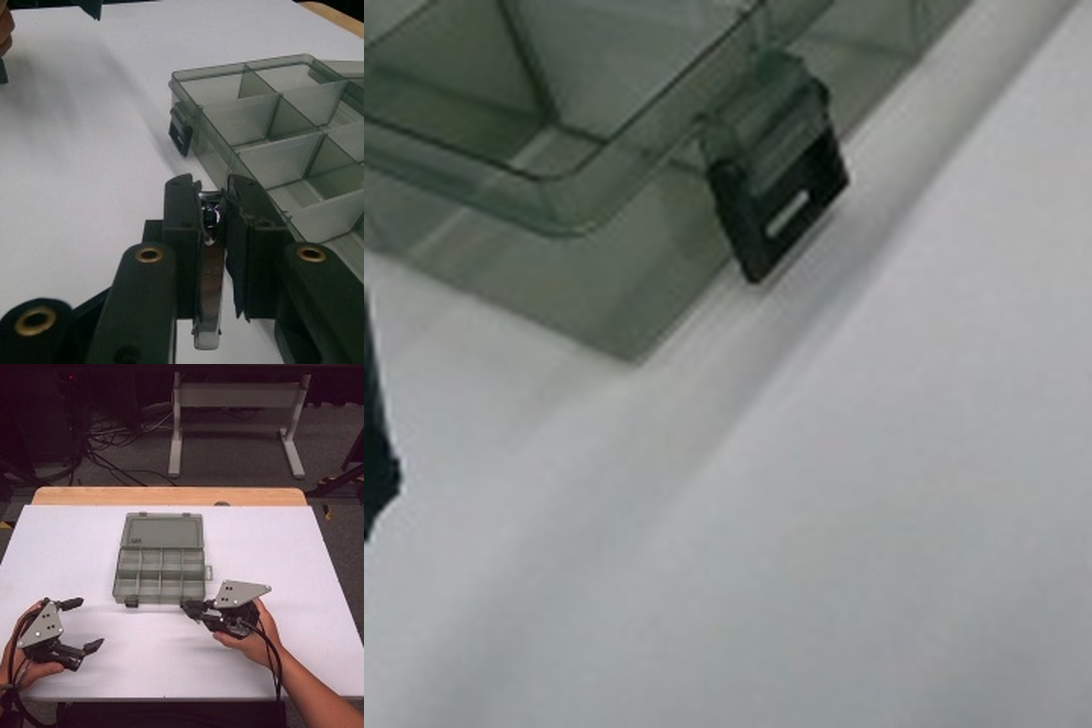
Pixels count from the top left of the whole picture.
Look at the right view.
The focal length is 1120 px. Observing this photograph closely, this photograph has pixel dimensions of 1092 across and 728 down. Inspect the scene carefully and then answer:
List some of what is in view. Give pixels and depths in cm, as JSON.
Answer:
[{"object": "box", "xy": [573, 22], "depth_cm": 21.4}]

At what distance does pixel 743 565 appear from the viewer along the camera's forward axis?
0.161 meters

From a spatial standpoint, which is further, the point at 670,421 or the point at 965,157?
the point at 965,157

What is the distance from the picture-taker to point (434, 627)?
166 millimetres

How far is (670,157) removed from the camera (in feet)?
0.574

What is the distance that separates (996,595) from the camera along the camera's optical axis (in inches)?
5.86

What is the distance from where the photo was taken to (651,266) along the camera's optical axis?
0.604 feet

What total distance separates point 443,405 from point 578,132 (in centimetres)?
7.2

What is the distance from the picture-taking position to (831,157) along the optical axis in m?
0.195

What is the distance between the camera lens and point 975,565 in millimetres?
153

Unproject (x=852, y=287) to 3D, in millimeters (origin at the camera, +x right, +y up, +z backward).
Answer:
(22, 14, -194)

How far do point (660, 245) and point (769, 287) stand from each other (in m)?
0.024

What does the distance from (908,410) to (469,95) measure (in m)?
0.113

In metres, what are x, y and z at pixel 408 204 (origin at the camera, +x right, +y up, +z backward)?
(-0.055, 0.028, -0.199)

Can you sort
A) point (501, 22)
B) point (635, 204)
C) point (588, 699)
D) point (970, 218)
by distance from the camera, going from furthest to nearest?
point (501, 22)
point (970, 218)
point (635, 204)
point (588, 699)

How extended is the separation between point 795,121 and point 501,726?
10.2 centimetres

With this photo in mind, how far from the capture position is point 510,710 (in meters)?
0.154

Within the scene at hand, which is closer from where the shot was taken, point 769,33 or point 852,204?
point 769,33
